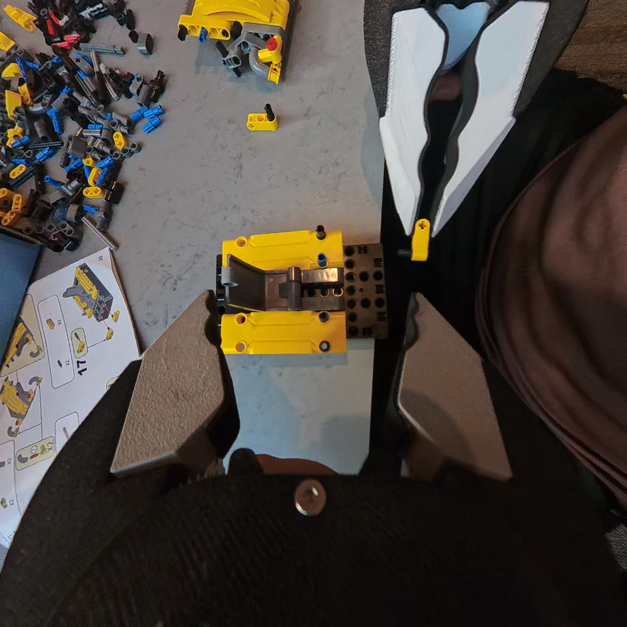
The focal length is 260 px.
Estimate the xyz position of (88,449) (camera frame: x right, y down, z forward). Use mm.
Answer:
(-52, 32, 61)

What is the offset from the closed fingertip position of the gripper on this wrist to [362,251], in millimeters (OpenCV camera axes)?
(30, -23, 9)

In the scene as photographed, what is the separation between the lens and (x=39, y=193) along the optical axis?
0.220 metres

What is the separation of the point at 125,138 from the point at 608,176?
0.357 m

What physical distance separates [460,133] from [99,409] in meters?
0.186

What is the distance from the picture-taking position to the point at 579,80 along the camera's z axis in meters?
0.263

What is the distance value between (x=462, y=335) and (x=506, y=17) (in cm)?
23.3

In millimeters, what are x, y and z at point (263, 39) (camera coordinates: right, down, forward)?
(-37, -205, 197)

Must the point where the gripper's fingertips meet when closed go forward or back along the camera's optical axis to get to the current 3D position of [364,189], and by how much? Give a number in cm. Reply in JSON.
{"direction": "forward", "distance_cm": 3.7}

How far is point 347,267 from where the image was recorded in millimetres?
161

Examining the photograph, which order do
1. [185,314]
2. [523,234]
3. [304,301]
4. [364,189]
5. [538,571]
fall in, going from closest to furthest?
[538,571] → [185,314] → [304,301] → [364,189] → [523,234]

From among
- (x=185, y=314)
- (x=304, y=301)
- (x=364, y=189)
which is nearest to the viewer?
(x=185, y=314)

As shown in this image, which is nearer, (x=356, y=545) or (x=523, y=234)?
(x=356, y=545)

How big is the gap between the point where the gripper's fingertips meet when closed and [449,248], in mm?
221

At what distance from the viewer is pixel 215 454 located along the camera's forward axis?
7.0 centimetres

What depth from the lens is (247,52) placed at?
0.199 metres

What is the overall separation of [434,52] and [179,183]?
0.184m

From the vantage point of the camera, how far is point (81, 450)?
0.061 metres

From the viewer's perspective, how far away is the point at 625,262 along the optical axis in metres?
0.157

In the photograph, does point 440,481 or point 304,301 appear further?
point 304,301

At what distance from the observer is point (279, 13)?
194 millimetres

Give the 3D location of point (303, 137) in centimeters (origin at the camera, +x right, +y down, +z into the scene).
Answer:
(-0.8, -13.4, 20.0)

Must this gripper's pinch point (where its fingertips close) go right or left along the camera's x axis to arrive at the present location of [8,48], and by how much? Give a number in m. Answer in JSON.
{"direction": "left", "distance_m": 0.270}

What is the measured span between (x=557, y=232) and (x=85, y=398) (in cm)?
36.2

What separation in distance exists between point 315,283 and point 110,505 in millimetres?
122

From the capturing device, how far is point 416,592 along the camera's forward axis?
0.039 m

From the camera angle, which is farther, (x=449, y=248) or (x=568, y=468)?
(x=449, y=248)
